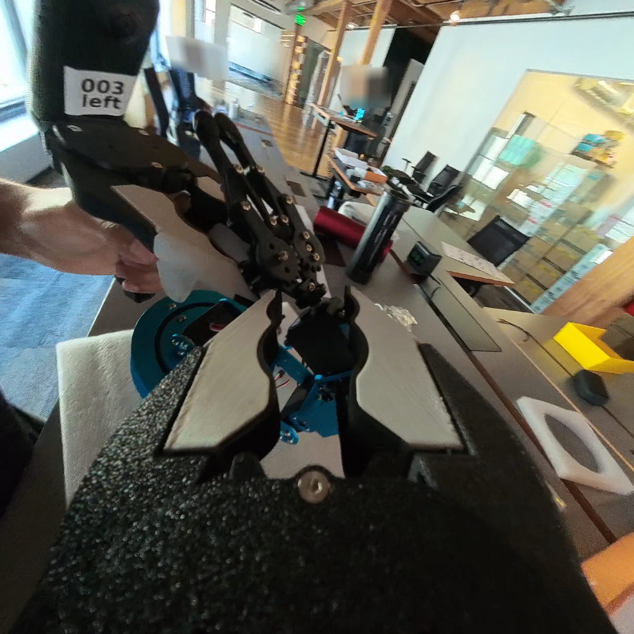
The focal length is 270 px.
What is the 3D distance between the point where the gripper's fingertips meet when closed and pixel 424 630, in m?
0.130

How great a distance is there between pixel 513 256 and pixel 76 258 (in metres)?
4.971

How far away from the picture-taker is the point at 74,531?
0.049m

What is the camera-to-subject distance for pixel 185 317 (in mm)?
232

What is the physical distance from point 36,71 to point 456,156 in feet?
20.530

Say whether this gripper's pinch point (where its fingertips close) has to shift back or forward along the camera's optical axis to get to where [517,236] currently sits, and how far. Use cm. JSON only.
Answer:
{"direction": "forward", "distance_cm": 205.6}

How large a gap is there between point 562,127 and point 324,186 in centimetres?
335.5

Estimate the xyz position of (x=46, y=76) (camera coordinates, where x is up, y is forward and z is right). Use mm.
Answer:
(128, 141, -143)

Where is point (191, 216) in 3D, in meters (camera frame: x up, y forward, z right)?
(0.075, 0.200, -0.094)

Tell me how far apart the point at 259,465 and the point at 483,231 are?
298.4 cm

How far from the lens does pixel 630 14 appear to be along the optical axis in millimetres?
2859

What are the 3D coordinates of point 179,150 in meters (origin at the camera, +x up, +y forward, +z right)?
(0.124, 0.198, -0.102)

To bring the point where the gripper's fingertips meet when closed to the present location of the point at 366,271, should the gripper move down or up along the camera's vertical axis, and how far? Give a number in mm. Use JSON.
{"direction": "up", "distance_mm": 80}

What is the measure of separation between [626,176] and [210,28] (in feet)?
22.690

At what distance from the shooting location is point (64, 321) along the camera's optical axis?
4.676ft

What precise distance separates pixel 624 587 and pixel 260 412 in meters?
0.322

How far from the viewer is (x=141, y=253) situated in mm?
191

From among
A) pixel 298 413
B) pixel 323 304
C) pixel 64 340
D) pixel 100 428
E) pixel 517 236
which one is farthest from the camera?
pixel 517 236

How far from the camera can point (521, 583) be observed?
0.132 ft

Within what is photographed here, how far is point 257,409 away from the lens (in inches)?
2.80

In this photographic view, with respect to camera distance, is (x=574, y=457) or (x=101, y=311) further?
(x=574, y=457)

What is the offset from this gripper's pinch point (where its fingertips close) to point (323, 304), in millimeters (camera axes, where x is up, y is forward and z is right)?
(-8, -7, 4)

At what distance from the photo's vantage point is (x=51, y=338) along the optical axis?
1.337 meters

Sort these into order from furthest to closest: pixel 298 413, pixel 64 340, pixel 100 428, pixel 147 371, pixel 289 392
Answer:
pixel 64 340 > pixel 289 392 > pixel 100 428 > pixel 147 371 > pixel 298 413

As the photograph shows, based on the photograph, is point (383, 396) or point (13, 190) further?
point (13, 190)

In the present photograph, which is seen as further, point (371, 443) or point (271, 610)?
point (371, 443)

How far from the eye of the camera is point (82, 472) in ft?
0.694
